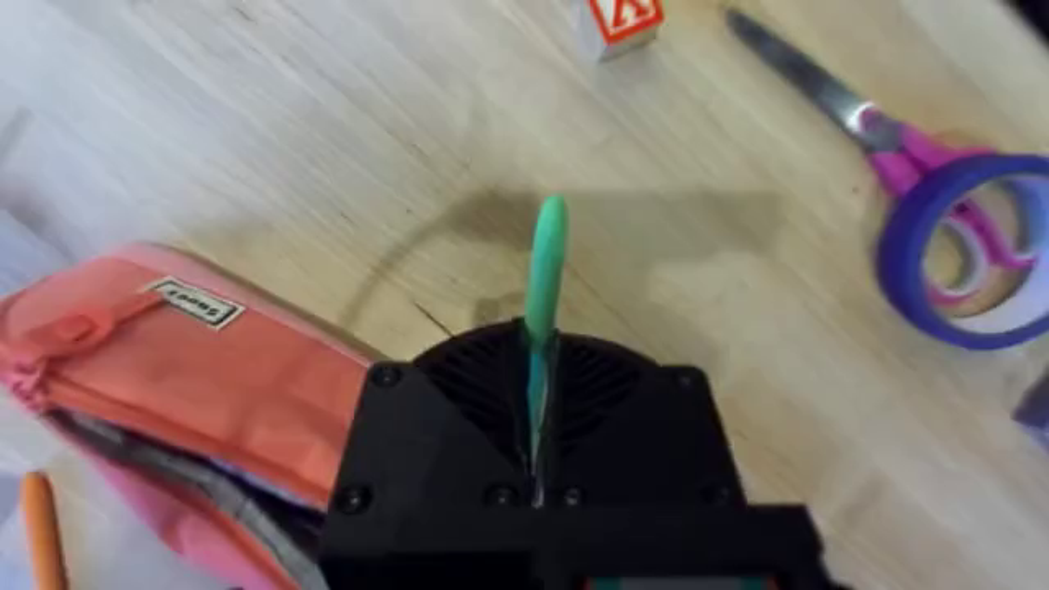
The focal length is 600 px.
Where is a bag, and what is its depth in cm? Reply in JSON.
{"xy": [199, 387], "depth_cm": 21.9}
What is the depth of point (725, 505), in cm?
12.8
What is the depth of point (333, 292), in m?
0.30
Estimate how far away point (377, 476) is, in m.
0.13
